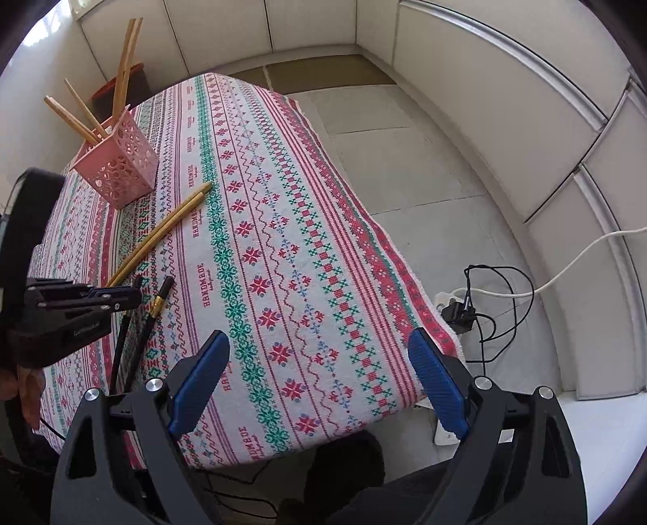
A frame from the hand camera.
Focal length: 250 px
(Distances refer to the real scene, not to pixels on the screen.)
Input: So how far is the point at (155, 106) from the point at (137, 141)?
Output: 236 millimeters
Input: Of the point at (150, 195) and the point at (138, 380), which lies nearer to the camera?
Output: the point at (138, 380)
Input: State how much farther from the camera the point at (155, 106) is than the point at (242, 367).
Output: 168 millimeters
Input: Who's closer to the camera, the point at (330, 184) or the point at (483, 208)?
Output: the point at (330, 184)
Input: I need to know if the point at (137, 141) is closer than 96 millimeters to the camera. Reply YES or NO.
Output: NO
